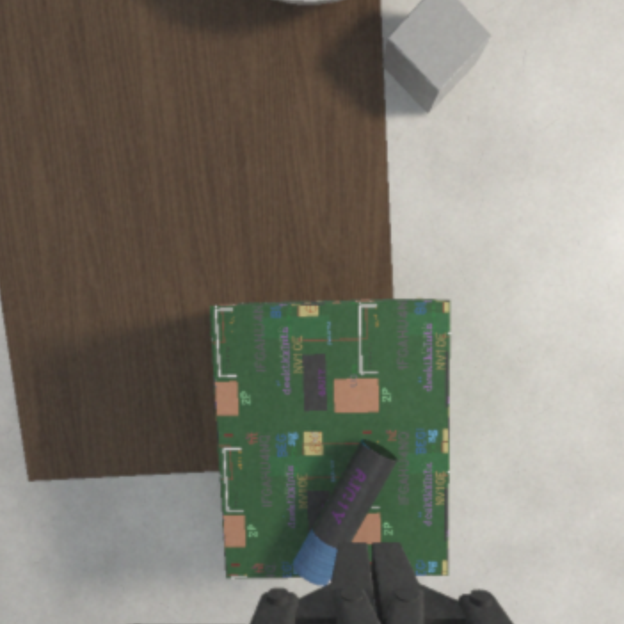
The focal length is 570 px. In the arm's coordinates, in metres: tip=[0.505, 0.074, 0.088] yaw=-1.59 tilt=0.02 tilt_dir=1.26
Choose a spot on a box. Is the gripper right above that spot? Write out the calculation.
Box: at (319, 418)
Going straight down, the gripper lands at: (359, 457)
Gap right in the picture ≈ -0.018 m
Gap up in the picture ≈ 0.013 m
Picture right, in the arm's axes = (cos(yaw), sin(yaw)) = (cos(-1.59), sin(-1.59)) = (-0.019, -1.000)
Picture up, in the arm's axes = (-sin(yaw), cos(yaw)) = (1.000, -0.019)
Move = gap right × picture right + gap up × picture up = -0.018 × (-0.019, -1.000) + 0.013 × (1.000, -0.019) = (0.013, 0.018) m
New position = tip + move = (0.505, 0.074) + (0.013, 0.018) = (0.518, 0.092) m
Length of the move = √(0.013² + 0.018²) = 0.022 m
Lined up (within 0.02 m)? 0.022 ≥ 0.02, so no
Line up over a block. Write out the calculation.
Block: at (434, 47)
Going straight down, the gripper lands at: (359, 457)
Gap right in the picture ≈ 0.035 m
Gap up in the picture ≈ 0.191 m
Picture right, in the arm's axes = (cos(yaw), sin(yaw)) = (cos(-1.59), sin(-1.59)) = (-0.019, -1.000)
Picture up, in the arm's axes = (-sin(yaw), cos(yaw)) = (1.000, -0.019)
Move = gap right × picture right + gap up × picture up = 0.035 × (-0.019, -1.000) + 0.191 × (1.000, -0.019) = (0.190, -0.039) m
New position = tip + move = (0.505, 0.074) + (0.190, -0.039) = (0.695, 0.035) m
Length of the move = √(0.190² + (-0.039)²) = 0.194 m
Lined up before the move (within 0.02 m)? 0.194 ≥ 0.02, so no
